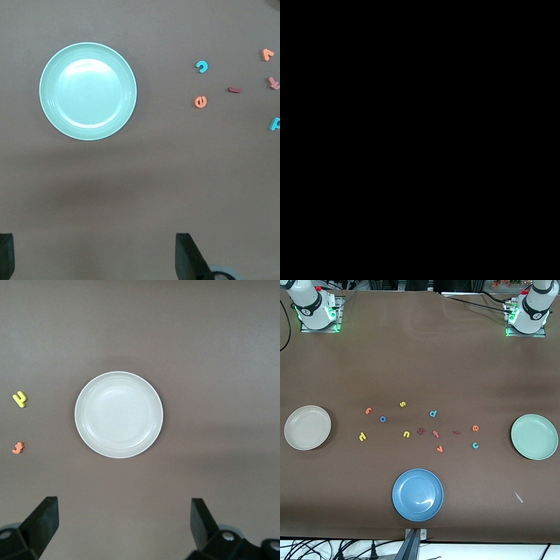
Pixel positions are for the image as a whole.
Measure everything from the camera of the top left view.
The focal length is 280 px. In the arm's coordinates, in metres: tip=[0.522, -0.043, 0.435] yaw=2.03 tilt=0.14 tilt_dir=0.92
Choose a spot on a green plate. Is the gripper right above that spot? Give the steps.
Green plate: pixel (87, 91)
Where the gripper would land: (95, 121)
Error right in the image ≈ -0.014 m
Error up in the image ≈ 0.064 m
Image right, in the arm's axes = (cos(yaw), sin(yaw)) = (cos(2.03), sin(2.03)) = (-0.443, 0.896)
Image up, in the arm's axes = (-sin(yaw), cos(yaw)) = (-0.896, -0.443)
Move = error right × image right + error up × image up = -0.014 × (-0.443, 0.896) + 0.064 × (-0.896, -0.443) = (-0.051, -0.041) m
Goal = tip + move = (0.522, -0.043) + (-0.051, -0.041) = (0.471, -0.084) m
Length of the move = √((-0.051)² + (-0.041)²) = 0.065 m
Lined up (within 0.02 m)? 0.065 ≥ 0.02, so no
